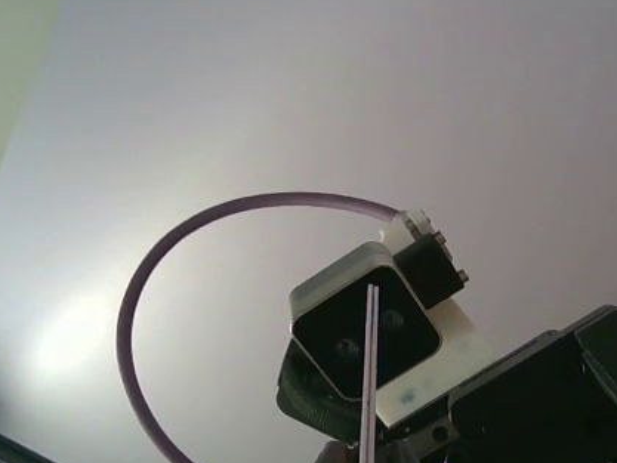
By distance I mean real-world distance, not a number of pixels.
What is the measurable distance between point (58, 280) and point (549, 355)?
2.346ft

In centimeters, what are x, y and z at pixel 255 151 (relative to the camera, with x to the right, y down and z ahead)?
(-6.1, -9.4, 70.2)

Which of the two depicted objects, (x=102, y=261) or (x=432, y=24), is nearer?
(x=432, y=24)

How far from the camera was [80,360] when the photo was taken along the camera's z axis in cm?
79.1

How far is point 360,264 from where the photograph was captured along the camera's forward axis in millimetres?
196

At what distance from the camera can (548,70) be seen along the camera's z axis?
62.7 cm

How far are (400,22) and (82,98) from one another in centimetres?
39.0

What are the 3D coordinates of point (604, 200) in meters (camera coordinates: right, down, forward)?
(0.338, -0.036, 0.633)

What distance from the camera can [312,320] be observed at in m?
0.198

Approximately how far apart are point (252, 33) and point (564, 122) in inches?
14.48

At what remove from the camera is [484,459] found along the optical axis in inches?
7.78

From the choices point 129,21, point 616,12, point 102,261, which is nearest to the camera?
point 616,12

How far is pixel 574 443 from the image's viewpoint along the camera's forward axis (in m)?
0.194

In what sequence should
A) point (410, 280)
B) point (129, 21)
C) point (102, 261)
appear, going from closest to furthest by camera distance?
point (410, 280) < point (129, 21) < point (102, 261)

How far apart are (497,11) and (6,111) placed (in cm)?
67.5

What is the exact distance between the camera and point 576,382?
19.0cm

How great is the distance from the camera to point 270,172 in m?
0.703

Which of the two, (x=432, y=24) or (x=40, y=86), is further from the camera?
(x=40, y=86)

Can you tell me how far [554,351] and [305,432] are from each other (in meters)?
0.591

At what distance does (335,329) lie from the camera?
200 mm

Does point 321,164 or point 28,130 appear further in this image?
point 28,130

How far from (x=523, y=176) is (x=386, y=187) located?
0.157m

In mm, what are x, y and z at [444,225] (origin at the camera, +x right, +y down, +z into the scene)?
(161, -7, 674)
